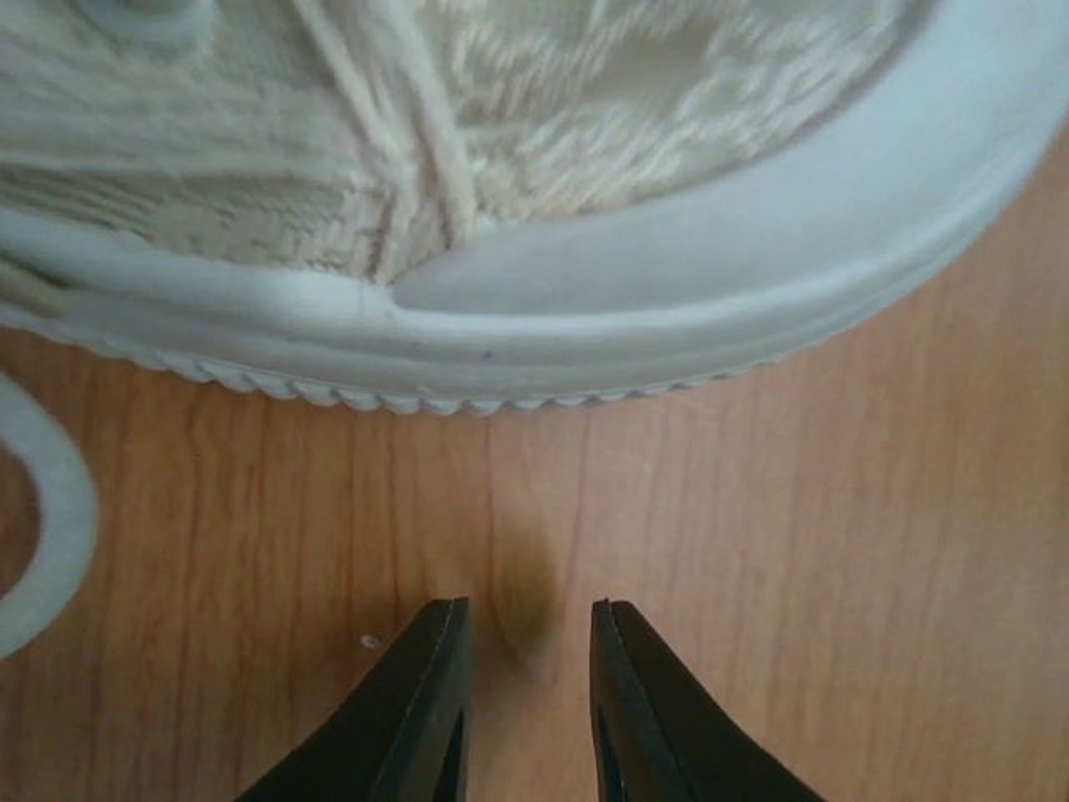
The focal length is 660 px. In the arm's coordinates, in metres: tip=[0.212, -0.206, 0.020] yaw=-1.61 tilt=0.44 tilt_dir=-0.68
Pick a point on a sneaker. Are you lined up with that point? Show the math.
Sneaker: at (443, 208)
Where the gripper would land: (519, 618)
Offset right in the image ≈ -0.018 m
Offset up in the image ≈ 0.052 m
Image right, in the arm's axes = (cos(yaw), sin(yaw)) = (cos(-1.61), sin(-1.61)) = (-0.039, -0.999)
Image up, in the arm's axes = (-sin(yaw), cos(yaw)) = (0.999, -0.039)
Move = offset right * image right + offset up * image up = -0.018 * (-0.039, -0.999) + 0.052 * (0.999, -0.039) = (0.053, 0.016) m
Goal = tip + move = (0.212, -0.206) + (0.053, 0.016) = (0.265, -0.190) m
Distance to move = sqrt(0.053^2 + 0.016^2) = 0.055 m
Lined up (within 0.02 m)? 0.055 >= 0.02, so no
